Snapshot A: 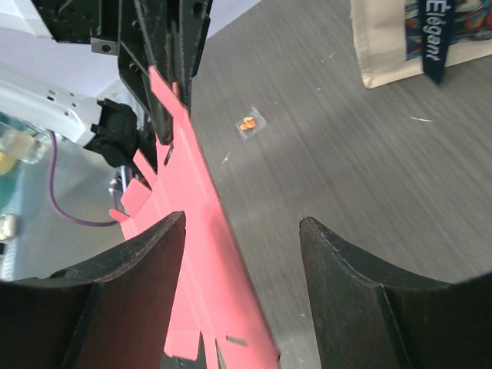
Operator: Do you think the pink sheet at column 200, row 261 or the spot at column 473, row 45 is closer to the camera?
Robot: pink sheet at column 200, row 261
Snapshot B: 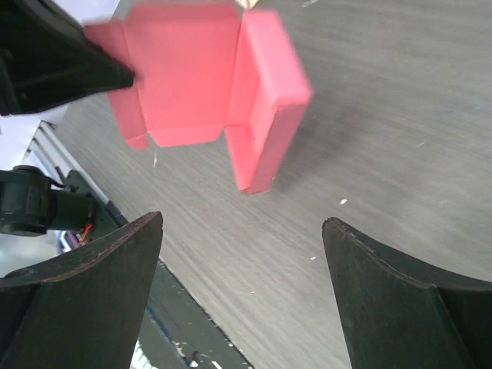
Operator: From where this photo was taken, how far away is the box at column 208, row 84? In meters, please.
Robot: 0.246
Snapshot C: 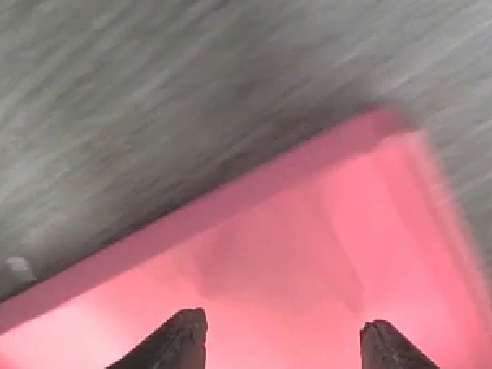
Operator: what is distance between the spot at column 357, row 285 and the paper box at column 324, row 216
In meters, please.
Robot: 0.021
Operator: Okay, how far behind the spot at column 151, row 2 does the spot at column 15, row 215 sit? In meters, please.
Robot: 0.027
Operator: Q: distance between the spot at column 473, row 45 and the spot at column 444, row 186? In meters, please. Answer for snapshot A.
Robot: 0.188
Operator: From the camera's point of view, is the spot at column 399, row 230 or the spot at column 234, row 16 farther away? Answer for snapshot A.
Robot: spot at column 234, row 16
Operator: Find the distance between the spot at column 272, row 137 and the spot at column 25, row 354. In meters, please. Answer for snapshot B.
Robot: 0.168
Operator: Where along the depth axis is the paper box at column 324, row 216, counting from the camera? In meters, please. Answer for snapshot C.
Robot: 0.146
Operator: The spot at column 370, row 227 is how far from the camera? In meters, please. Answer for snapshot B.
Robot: 0.271
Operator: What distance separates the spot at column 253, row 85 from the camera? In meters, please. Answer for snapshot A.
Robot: 0.546
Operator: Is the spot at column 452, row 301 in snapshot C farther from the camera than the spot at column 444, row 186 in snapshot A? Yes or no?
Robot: no
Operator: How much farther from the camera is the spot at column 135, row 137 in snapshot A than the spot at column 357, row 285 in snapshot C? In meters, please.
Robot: 0.348
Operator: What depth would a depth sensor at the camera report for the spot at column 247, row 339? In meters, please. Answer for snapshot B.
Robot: 0.313
